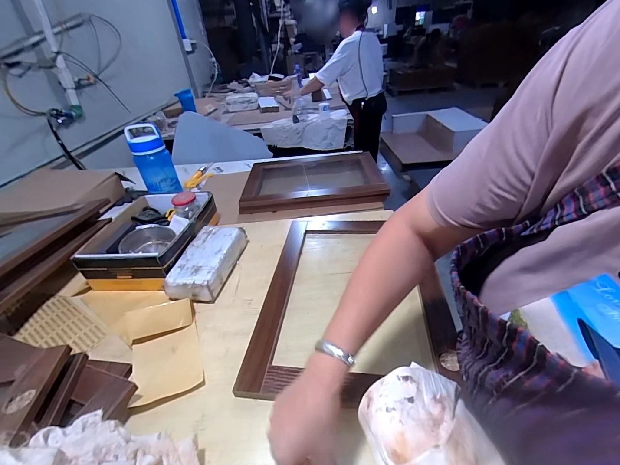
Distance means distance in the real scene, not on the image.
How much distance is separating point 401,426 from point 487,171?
23.6cm

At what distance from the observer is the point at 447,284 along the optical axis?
0.429 m

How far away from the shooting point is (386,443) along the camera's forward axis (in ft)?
0.808

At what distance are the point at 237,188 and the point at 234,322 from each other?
0.821 meters

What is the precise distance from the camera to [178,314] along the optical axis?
548mm

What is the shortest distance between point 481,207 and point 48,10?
1930 millimetres

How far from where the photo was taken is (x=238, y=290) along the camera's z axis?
0.626 metres

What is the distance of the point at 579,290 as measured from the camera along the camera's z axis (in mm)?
199

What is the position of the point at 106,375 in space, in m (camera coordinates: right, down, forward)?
(-0.310, 0.219, 0.436)

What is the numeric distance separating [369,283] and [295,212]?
619 millimetres

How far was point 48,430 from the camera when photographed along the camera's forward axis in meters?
0.343

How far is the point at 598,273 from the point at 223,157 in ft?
6.844

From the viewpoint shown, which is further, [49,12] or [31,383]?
[49,12]

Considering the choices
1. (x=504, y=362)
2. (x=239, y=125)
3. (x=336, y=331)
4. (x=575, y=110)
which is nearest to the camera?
(x=575, y=110)

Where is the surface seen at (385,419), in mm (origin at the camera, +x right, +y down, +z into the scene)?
(68, 170, 260)

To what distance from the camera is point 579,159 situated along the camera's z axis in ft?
0.610

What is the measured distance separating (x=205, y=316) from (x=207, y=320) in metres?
0.013

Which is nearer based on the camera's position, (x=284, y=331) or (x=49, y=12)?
(x=284, y=331)

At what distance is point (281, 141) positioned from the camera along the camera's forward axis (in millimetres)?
1918

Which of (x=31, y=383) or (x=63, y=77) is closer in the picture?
(x=31, y=383)

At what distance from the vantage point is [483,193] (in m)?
0.248

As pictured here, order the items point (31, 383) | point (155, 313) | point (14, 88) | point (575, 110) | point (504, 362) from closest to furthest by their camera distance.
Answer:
1. point (575, 110)
2. point (504, 362)
3. point (31, 383)
4. point (155, 313)
5. point (14, 88)

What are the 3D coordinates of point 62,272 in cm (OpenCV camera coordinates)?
(-62.3, 10.0, 71.8)
